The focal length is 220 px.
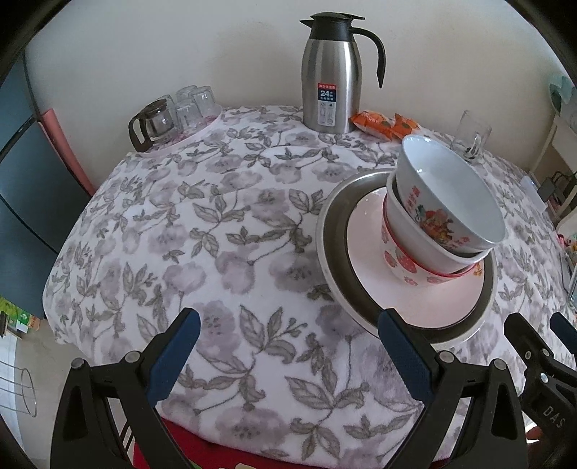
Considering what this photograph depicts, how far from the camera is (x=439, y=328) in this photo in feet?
0.527

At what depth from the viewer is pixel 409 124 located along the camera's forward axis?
373mm

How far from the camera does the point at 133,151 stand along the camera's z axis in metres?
0.491

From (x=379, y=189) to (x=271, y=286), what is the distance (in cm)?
17.7

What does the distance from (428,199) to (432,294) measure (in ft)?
0.397

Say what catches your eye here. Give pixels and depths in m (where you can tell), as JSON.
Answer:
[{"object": "dark-rimmed metal plate", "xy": [333, 253], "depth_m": 0.212}, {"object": "pink plate", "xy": [364, 267], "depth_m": 0.201}, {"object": "steel thermos jug", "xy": [331, 94], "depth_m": 0.344}, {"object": "round worktop", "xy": [223, 231], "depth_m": 0.306}, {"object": "small glass pot", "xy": [158, 124]}]

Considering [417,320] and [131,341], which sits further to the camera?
[131,341]

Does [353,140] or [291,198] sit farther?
[353,140]

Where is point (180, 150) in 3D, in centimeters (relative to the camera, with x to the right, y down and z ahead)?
(-25.3, -23.0, 44.3)

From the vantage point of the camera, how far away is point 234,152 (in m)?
0.407

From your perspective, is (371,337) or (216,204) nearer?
(371,337)

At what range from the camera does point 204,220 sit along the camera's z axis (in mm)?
318

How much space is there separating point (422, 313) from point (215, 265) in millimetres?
246

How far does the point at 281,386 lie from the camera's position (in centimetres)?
19.8

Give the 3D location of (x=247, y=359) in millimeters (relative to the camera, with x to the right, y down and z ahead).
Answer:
(-43, 121, 215)

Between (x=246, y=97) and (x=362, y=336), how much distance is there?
0.651 m

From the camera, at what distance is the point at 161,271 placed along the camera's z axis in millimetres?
278

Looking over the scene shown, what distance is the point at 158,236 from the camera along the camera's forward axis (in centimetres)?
31.0
